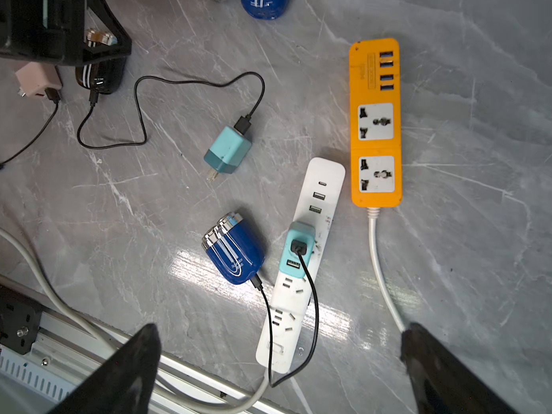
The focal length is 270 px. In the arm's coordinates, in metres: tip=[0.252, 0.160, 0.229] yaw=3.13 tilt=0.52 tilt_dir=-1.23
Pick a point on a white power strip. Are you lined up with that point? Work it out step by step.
White power strip: pixel (326, 174)
Where the gripper would land: (318, 241)
Error right in the image ~ 0.008 m
Error up in the image ~ 0.067 m
Image right, in the arm's axes = (cos(yaw), sin(yaw)) = (cos(3.13), sin(3.13)) = (-1.000, 0.012)
Image up, in the arm's axes = (-sin(yaw), cos(yaw)) = (-0.012, -1.000)
Move = error right * image right + error up * image up = 0.008 * (-1.000, 0.012) + 0.067 * (-0.012, -1.000) = (-0.009, -0.067) m
Target = tip + move = (0.252, 0.160) + (-0.009, -0.067) = (0.243, 0.093) m
Length of the move = sqrt((-0.009)**2 + (-0.067)**2) = 0.068 m
Lined up (within 0.02 m)? 0.068 >= 0.02, so no
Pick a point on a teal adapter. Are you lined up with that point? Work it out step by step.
Teal adapter: pixel (299, 239)
Where the gripper would land: (318, 241)
Error right in the image ~ -0.014 m
Error up in the image ~ 0.009 m
Image right, in the arm's axes = (cos(yaw), sin(yaw)) = (cos(3.13), sin(3.13)) = (-1.000, 0.012)
Image up, in the arm's axes = (-sin(yaw), cos(yaw)) = (-0.012, -1.000)
Move = error right * image right + error up * image up = -0.014 * (-1.000, 0.012) + 0.009 * (-0.012, -1.000) = (0.014, -0.009) m
Target = tip + move = (0.252, 0.160) + (0.014, -0.009) = (0.266, 0.151) m
Length of the move = sqrt(0.014**2 + (-0.009)**2) = 0.017 m
Lined up (within 0.02 m)? 0.017 < 0.02, so yes
